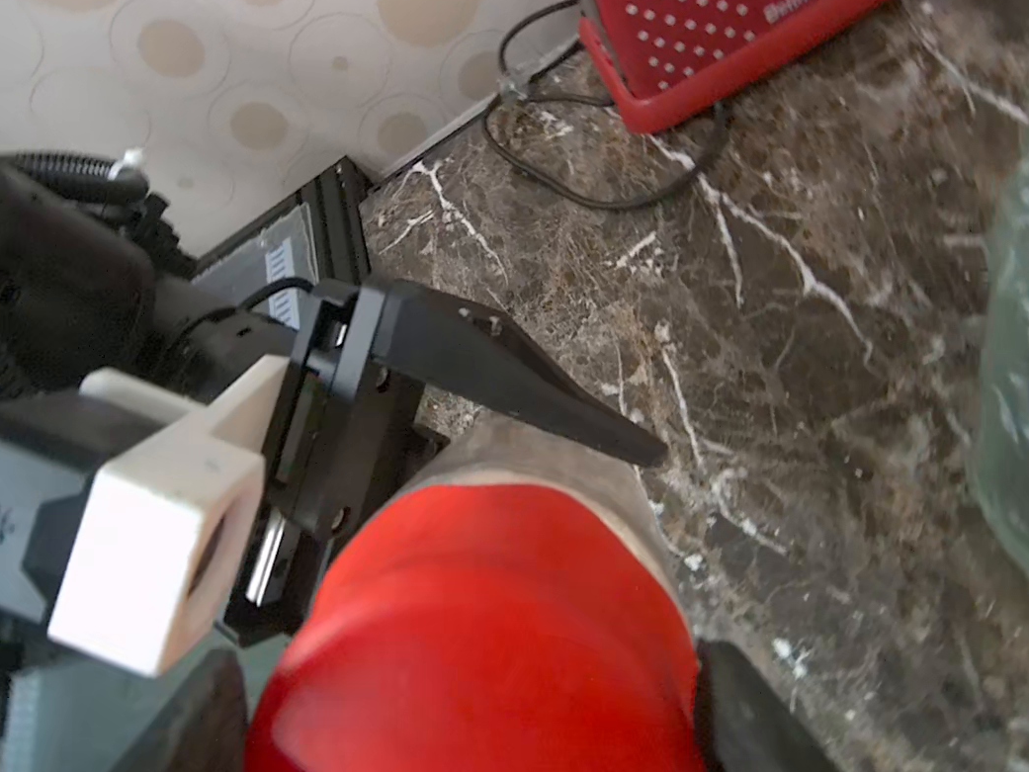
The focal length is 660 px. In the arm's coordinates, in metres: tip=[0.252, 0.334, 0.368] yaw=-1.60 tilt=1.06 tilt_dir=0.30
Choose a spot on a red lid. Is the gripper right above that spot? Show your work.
Red lid: at (479, 693)
Where the gripper would land: (474, 683)
Error right in the image ≈ 0.008 m
Error up in the image ≈ -0.002 m
Image right, in the arm's axes = (cos(yaw), sin(yaw)) = (cos(-1.60), sin(-1.60)) = (-0.029, -1.000)
Image up, in the arm's axes = (-sin(yaw), cos(yaw)) = (1.000, -0.029)
Move = error right · image right + error up · image up = 0.008 · (-0.029, -1.000) + (-0.002) · (1.000, -0.029) = (-0.002, -0.008) m
Target = tip + move = (0.252, 0.334) + (-0.002, -0.008) = (0.250, 0.326) m
Distance to move = √((-0.002)² + (-0.008)²) = 0.008 m
Lined up (within 0.02 m)? 0.008 < 0.02, so yes
